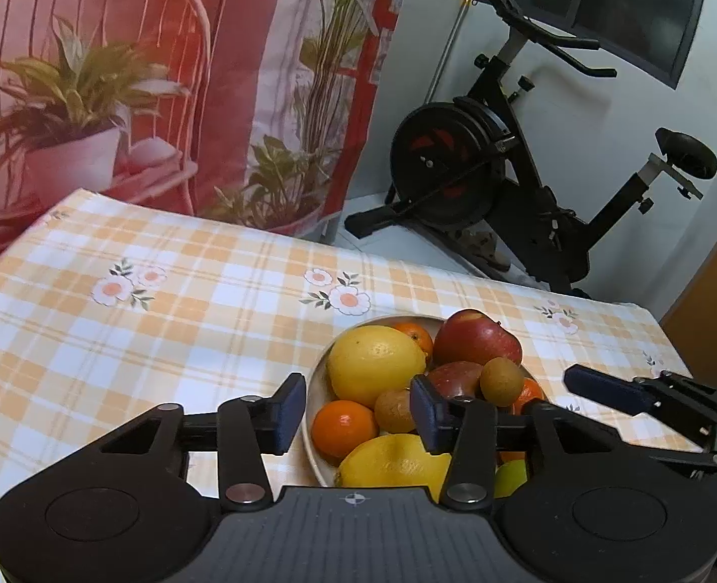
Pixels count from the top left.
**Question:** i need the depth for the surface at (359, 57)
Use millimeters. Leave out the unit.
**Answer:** 716

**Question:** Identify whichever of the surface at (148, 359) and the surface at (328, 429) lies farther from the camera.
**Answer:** surface at (148, 359)

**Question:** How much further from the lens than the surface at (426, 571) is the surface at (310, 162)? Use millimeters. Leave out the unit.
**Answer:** 757

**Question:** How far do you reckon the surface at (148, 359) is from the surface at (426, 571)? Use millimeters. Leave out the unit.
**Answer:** 253

